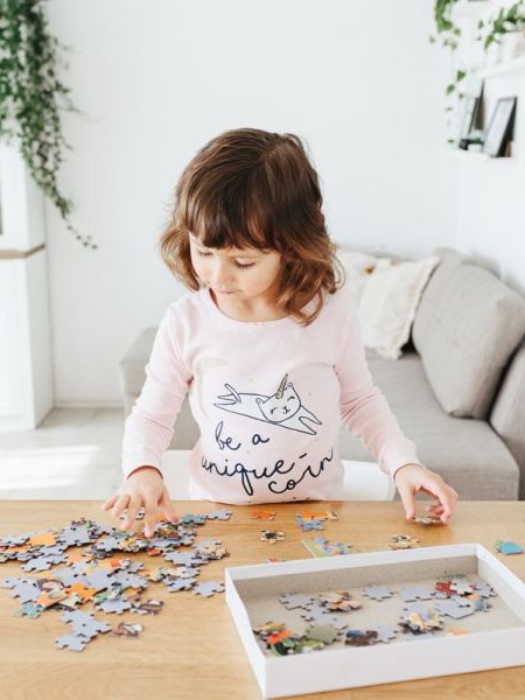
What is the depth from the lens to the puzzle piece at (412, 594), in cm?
106.8
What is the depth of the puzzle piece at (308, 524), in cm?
127.3
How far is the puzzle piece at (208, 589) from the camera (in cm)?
110.3
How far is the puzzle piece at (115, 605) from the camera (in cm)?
106.2
